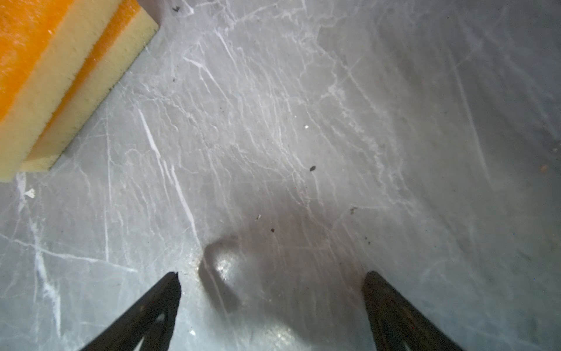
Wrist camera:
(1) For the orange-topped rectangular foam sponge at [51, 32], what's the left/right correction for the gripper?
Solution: left by 0.098 m
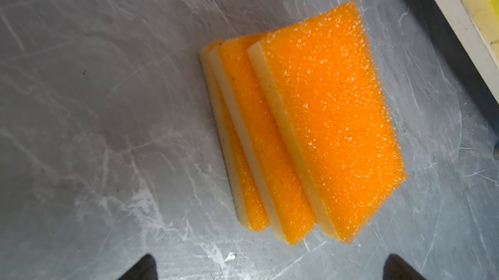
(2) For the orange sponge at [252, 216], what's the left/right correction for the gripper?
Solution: left by 0.010 m
